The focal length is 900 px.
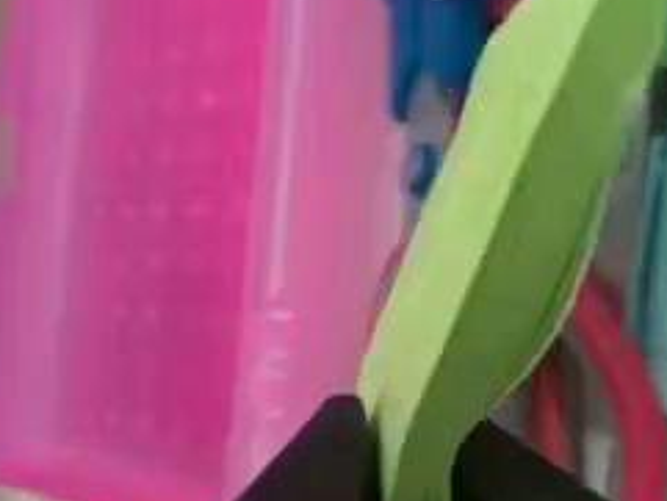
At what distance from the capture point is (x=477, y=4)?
0.173m

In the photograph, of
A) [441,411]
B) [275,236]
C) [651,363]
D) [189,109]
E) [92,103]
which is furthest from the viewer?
[92,103]

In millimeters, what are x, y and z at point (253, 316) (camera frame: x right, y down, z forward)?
(-18, 15, 204)

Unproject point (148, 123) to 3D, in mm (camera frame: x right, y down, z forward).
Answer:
(-61, -41, 293)

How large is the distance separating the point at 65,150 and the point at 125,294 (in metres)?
0.057

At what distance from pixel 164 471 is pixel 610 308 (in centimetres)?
15.1

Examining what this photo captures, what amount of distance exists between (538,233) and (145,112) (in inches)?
8.89

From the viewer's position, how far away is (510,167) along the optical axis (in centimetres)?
8.9

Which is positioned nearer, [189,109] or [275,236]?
[275,236]

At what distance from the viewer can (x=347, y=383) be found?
0.205 metres

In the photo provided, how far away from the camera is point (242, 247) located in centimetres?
25.5

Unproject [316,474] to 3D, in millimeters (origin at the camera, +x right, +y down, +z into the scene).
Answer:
(-2, 21, 82)

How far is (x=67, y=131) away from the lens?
1.007 ft

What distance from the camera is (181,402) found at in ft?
0.869

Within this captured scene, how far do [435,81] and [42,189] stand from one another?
173mm

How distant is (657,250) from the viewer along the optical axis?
153mm

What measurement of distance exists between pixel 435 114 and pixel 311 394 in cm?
6.8

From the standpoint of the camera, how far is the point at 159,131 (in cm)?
28.9

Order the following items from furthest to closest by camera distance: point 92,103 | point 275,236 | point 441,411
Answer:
1. point 92,103
2. point 275,236
3. point 441,411

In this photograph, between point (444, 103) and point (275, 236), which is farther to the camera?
point (275, 236)

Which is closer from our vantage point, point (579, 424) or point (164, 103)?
point (579, 424)

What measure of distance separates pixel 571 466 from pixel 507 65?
0.286ft

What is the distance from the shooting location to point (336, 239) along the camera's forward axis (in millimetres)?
210
